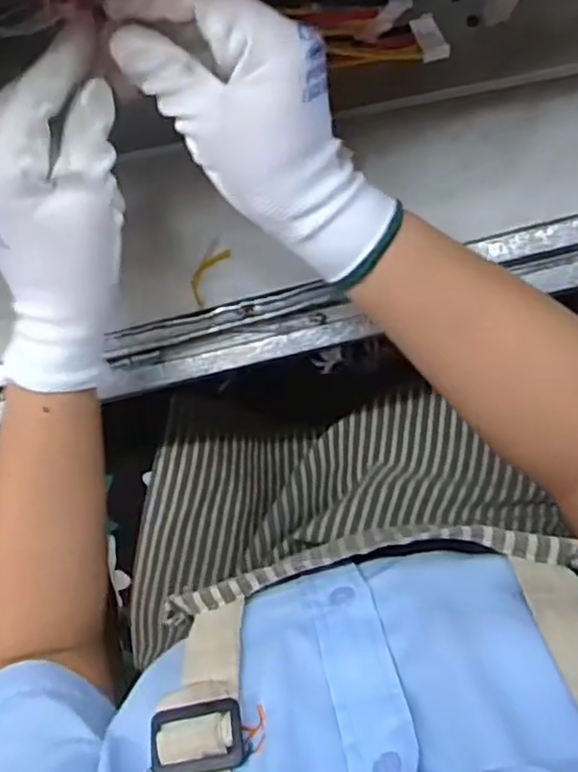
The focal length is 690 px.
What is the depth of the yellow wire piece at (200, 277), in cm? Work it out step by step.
Edge pixels: (228, 249), (198, 307)
True size ≈ 4.1 cm
Size in pixels = √((228 − 198)² + (307 − 249)²) = 65 px
Distance = focal length × true size / size in pixels = 690 × 4.1 / 65 = 43.5 cm
